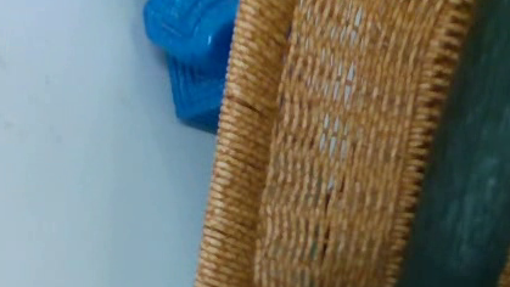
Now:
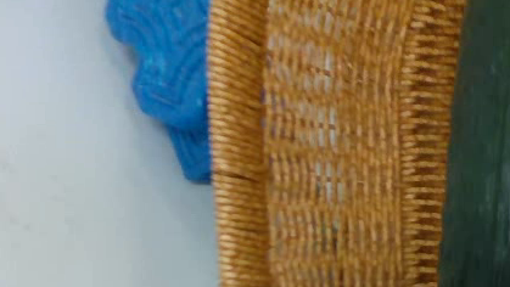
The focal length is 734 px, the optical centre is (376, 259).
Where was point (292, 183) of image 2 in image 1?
[299, 128]
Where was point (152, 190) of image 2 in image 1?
[141, 122]
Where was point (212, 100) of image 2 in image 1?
[239, 23]
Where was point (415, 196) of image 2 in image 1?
[417, 169]
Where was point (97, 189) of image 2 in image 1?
[87, 106]
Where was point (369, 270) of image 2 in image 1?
[356, 234]
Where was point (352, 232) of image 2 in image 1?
[346, 192]
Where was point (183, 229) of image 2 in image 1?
[164, 168]
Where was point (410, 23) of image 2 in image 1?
out of view
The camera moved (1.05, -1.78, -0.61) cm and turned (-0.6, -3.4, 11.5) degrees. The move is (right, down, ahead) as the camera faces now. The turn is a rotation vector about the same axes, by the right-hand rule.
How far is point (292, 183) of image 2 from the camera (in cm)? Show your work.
In image 1: (299, 128)
Lens distortion: small
Corrected for the turn = (299, 128) rotated by (0.6, 3.4, -11.5) degrees = (317, 134)
Shift in y = 134 - 183 = -49 px
Pixels from centre = 134 - 259 = -125 px
Depth = (focal length × move down - pixels from centre × move ahead) / shift = (734 × (-1.78) - (-125) × (-0.61)) / (-49) = (-1306.52 - 76.25) / (-49) = -1382.77 / (-49) = 28.2 cm
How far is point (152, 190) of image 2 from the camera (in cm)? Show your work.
In image 1: (141, 122)
Lens distortion: small
Corrected for the turn = (141, 122) rotated by (0.6, 3.4, -11.5) degrees = (165, 161)
Shift in y = 161 - 190 = -29 px
Pixels from centre = 161 - 259 = -98 px
Depth = (focal length × move down - pixels from centre × move ahead) / shift = (734 × (-1.78) - (-98) × (-0.61)) / (-29) = (-1306.52 - 59.78) / (-29) = -1366.3 / (-29) = 47.1 cm
